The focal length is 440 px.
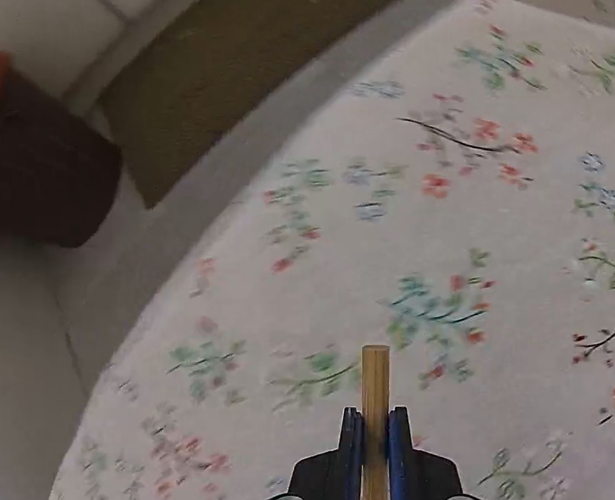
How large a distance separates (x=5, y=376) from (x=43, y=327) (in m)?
0.14

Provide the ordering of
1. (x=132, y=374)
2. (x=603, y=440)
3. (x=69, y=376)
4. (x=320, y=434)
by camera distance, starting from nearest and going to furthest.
(x=603, y=440) → (x=320, y=434) → (x=132, y=374) → (x=69, y=376)

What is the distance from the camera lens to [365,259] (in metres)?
0.17

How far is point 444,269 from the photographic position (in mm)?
164

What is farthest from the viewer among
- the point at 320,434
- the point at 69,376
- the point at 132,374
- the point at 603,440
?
the point at 69,376

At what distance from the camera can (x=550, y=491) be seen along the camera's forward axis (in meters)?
0.13

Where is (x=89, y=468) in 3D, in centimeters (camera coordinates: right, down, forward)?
(-13.5, 12.1, 21.6)

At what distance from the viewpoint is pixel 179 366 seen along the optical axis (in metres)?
0.20

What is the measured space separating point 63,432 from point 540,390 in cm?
58.5

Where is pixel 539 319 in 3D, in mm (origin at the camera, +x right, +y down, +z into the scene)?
(86, 24, 147)

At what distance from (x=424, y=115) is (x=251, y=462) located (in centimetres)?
16.8

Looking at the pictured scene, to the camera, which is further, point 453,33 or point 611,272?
point 453,33

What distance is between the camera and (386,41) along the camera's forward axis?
0.55 m

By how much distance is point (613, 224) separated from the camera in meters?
0.15

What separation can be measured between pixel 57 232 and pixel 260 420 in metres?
0.61

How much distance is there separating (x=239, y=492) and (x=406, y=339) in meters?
0.10

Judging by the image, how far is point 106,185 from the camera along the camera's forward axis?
2.175ft

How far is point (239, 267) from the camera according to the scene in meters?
0.20

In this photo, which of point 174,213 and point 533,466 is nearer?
point 533,466

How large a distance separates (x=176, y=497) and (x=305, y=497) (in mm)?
143

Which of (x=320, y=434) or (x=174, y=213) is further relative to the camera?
(x=174, y=213)

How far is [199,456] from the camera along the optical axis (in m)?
0.19

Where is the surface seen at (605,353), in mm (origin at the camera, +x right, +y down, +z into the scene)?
(111, 36, 135)
